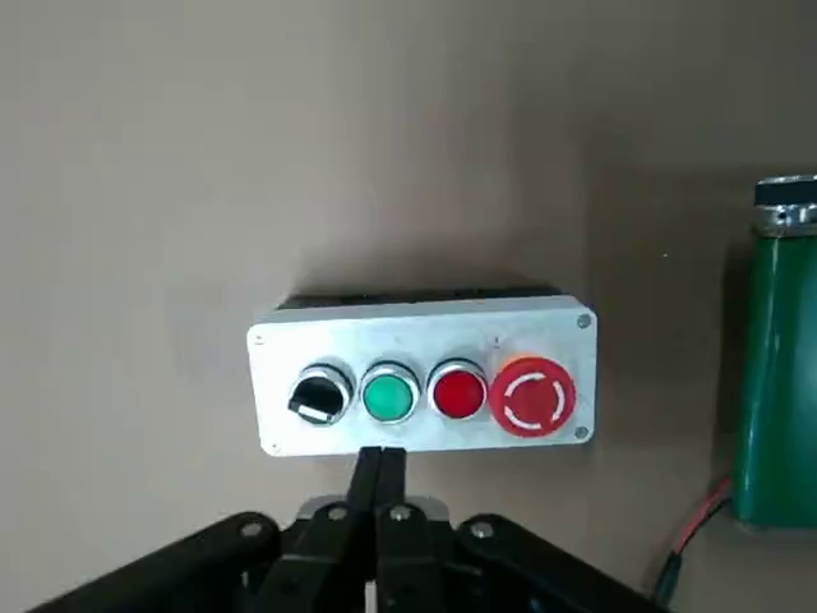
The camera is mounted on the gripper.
Q: In this image, is the red button seen at [531, 396] narrower than 2.3 inches? (yes/no)
A: yes
Q: Width across the green button seen at [387, 396], please.
A: 0.9 inches
Q: What distance is the green button seen at [387, 396] from the camera at?
A: 9.2 inches
